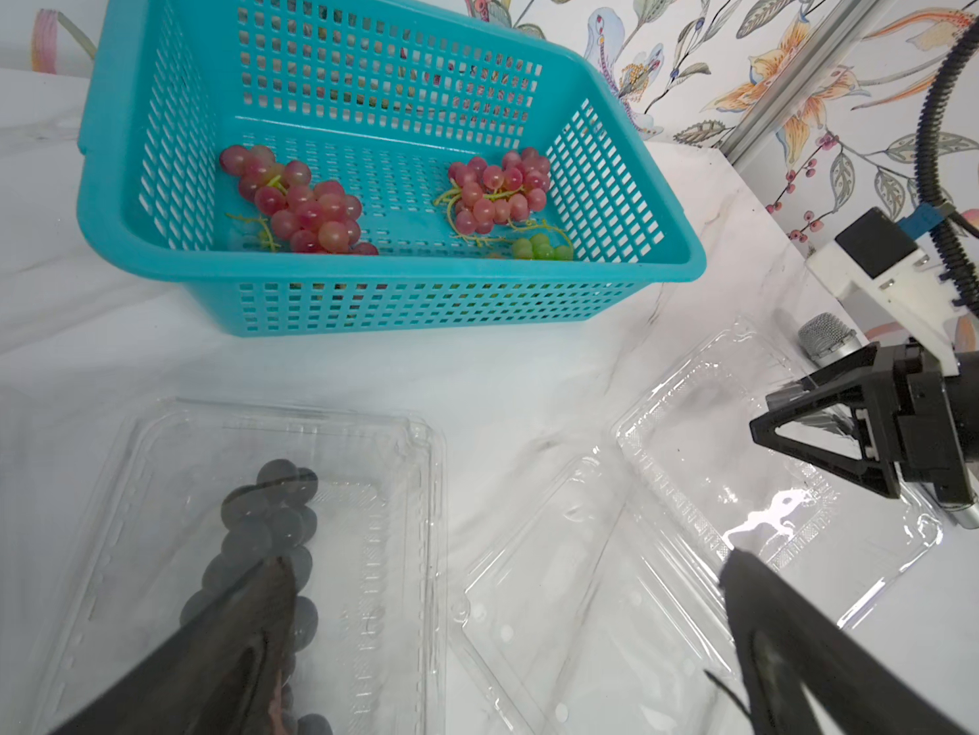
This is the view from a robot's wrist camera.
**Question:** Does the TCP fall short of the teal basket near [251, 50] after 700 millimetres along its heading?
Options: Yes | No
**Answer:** No

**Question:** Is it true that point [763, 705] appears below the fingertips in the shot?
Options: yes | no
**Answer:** yes

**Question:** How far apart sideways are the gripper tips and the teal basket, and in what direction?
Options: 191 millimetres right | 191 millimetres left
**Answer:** 191 millimetres left

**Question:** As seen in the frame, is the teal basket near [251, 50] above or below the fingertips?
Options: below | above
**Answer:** above

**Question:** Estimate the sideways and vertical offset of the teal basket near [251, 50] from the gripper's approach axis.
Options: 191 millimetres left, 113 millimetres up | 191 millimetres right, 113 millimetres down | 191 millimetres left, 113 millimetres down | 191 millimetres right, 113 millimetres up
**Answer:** 191 millimetres left, 113 millimetres up

